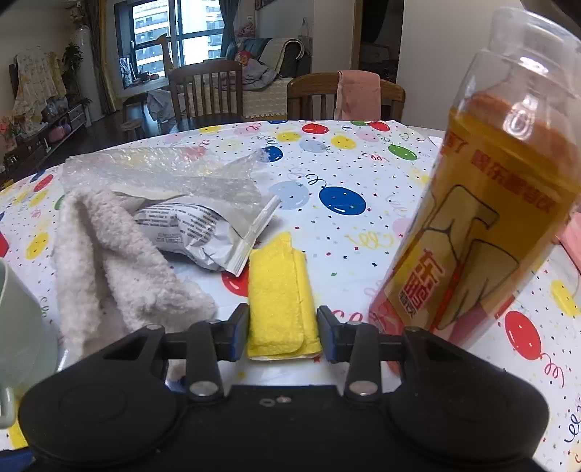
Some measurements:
### Straight-line distance, the point at (123, 318) to the point at (340, 86) in inches?
35.4 inches

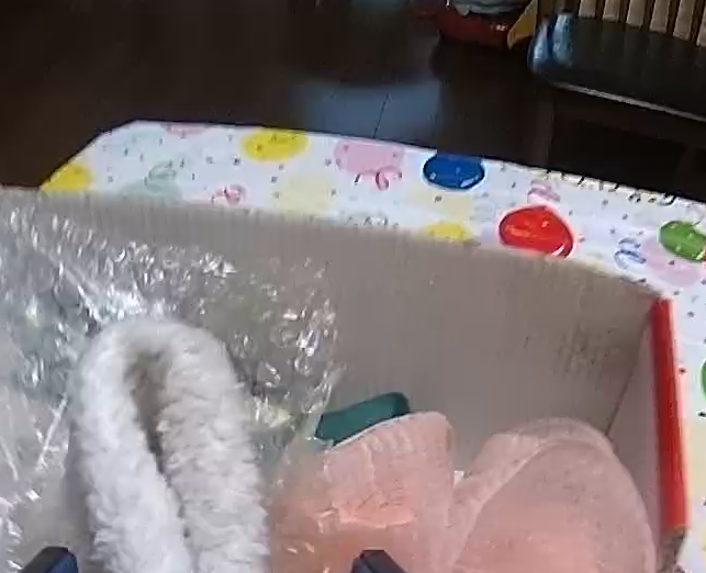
### Straight-line distance, the point at (246, 34) to the point at (603, 363) in inches?
90.7 inches

